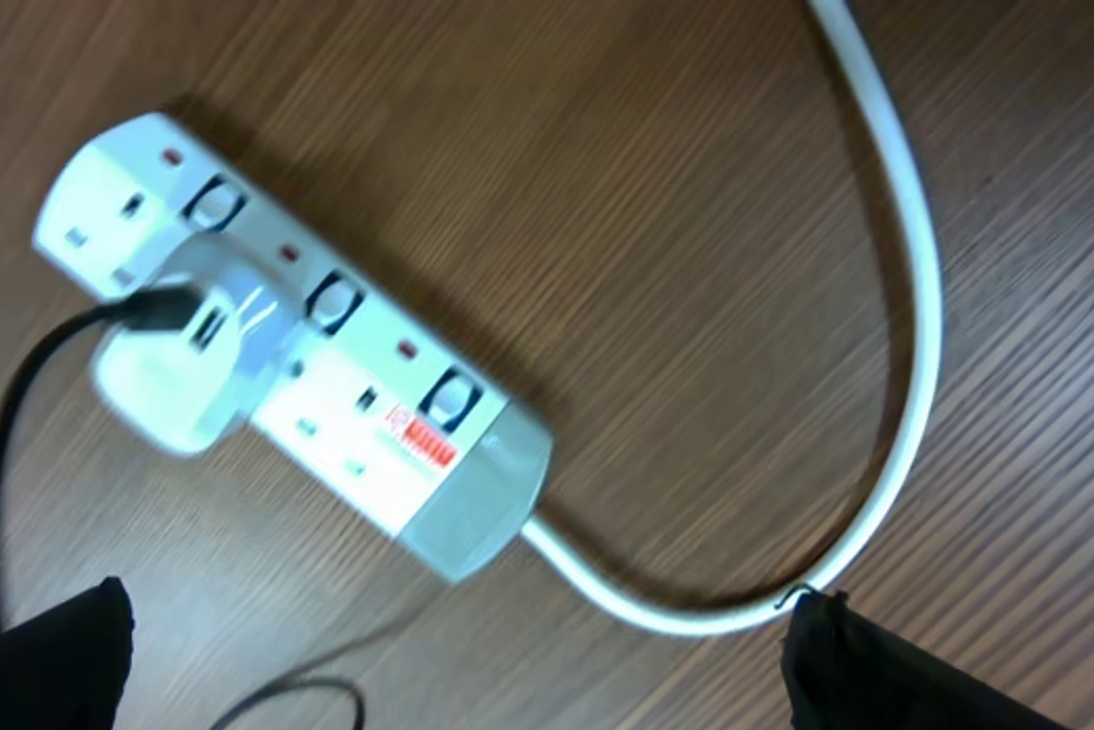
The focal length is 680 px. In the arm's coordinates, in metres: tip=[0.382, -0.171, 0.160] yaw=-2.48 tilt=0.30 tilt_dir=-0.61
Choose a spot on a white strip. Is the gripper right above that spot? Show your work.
White strip: at (655, 618)
Where the gripper would land: (499, 414)
Gap right in the picture ≈ 0.061 m
Gap up in the picture ≈ -0.080 m
Picture right, in the arm's axes = (cos(yaw), sin(yaw)) = (cos(-2.48), sin(-2.48)) = (-0.789, -0.614)
Picture up, in the arm's axes = (-sin(yaw), cos(yaw)) = (0.614, -0.789)
Move = gap right × picture right + gap up × picture up = 0.061 × (-0.789, -0.614) + (-0.080) × (0.614, -0.789) = (-0.097, 0.026) m
Target = tip + move = (0.382, -0.171) + (-0.097, 0.026) = (0.285, -0.145) m
Length of the move = √((-0.097)² + 0.026²) = 0.100 m
Lined up (within 0.02 m)? 0.100 ≥ 0.02, so no
